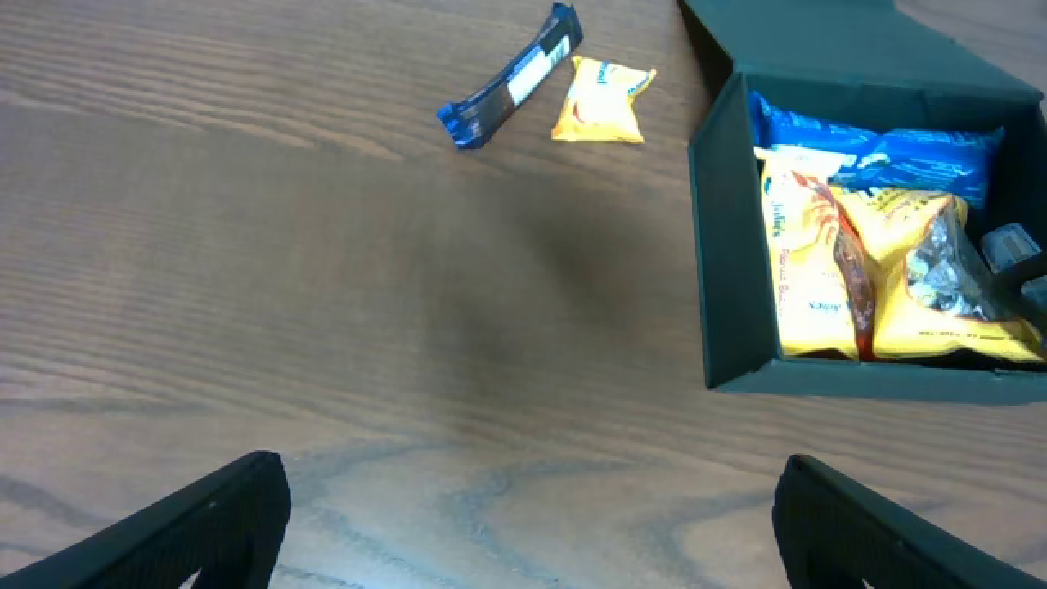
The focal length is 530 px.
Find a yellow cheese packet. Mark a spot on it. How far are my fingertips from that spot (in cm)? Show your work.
Where the fingertips would meet: at (522, 483), depth ~ 9.5 cm
Yellow cheese packet: at (597, 116), depth ~ 36.5 cm
Forward = object depth - fingertip depth = 36.5 - 9.5 = 27.0 cm
Right of the fingertips ~ 4.9 cm
Down from the fingertips ~ -15.6 cm
Total distance = sqrt(forward**2 + right**2 + down**2) = sqrt(27.0**2 + 4.9**2 + (-15.6)**2) = 31.6 cm
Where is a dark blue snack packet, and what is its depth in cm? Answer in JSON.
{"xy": [907, 157], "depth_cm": 32.8}
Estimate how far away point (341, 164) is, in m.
0.362
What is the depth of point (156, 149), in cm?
35.4
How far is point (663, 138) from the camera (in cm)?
39.2
